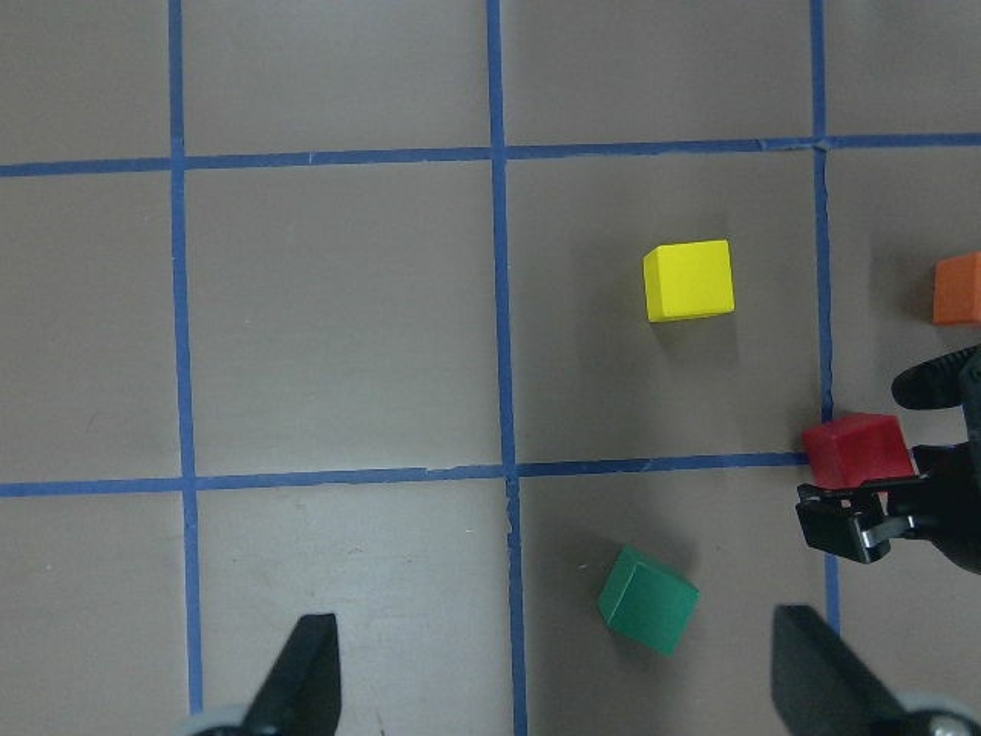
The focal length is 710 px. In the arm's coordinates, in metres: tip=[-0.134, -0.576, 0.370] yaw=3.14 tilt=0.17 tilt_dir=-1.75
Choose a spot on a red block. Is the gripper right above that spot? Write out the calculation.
Red block: at (860, 448)
Spot straight below the gripper: (502, 474)
Offset right in the picture ≈ 0.245 m
Offset up in the picture ≈ 0.016 m
Picture right, in the arm's axes = (cos(yaw), sin(yaw)) = (cos(3.14), sin(3.14)) = (-1.000, 0.002)
Picture up, in the arm's axes = (-sin(yaw), cos(yaw)) = (-0.002, -1.000)
Move = offset right · picture right + offset up · picture up = 0.245 · (-1.000, 0.002) + 0.016 · (-0.002, -1.000) = (-0.245, -0.016) m
Target = tip + move = (-0.134, -0.576) + (-0.245, -0.016) = (-0.379, -0.592) m
Distance to move = √((-0.245)² + (-0.016)²) = 0.246 m
Lined up (within 0.02 m)? 0.246 ≥ 0.02, so no
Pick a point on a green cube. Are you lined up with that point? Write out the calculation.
Green cube: at (649, 601)
Spot straight below the gripper: (502, 474)
Offset right in the picture ≈ 0.096 m
Offset up in the picture ≈ -0.084 m
Picture right, in the arm's axes = (cos(yaw), sin(yaw)) = (cos(3.14), sin(3.14)) = (-1.000, 0.002)
Picture up, in the arm's axes = (-sin(yaw), cos(yaw)) = (-0.002, -1.000)
Move = offset right · picture right + offset up · picture up = 0.096 · (-1.000, 0.002) + (-0.084) · (-0.002, -1.000) = (-0.096, 0.084) m
Target = tip + move = (-0.134, -0.576) + (-0.096, 0.084) = (-0.230, -0.492) m
Distance to move = √((-0.096)² + 0.084²) = 0.128 m
Lined up (within 0.02 m)? 0.128 ≥ 0.02, so no
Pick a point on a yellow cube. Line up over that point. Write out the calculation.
Yellow cube: at (685, 275)
Spot straight below the gripper: (502, 474)
Offset right in the picture ≈ 0.127 m
Offset up in the picture ≈ 0.137 m
Picture right, in the arm's axes = (cos(yaw), sin(yaw)) = (cos(3.14), sin(3.14)) = (-1.000, 0.002)
Picture up, in the arm's axes = (-sin(yaw), cos(yaw)) = (-0.002, -1.000)
Move = offset right · picture right + offset up · picture up = 0.127 · (-1.000, 0.002) + 0.137 · (-0.002, -1.000) = (-0.127, -0.137) m
Target = tip + move = (-0.134, -0.576) + (-0.127, -0.137) = (-0.261, -0.713) m
Distance to move = √((-0.127)² + (-0.137)²) = 0.187 m
Lined up before the move (within 0.02 m)? 0.187 ≥ 0.02, so no
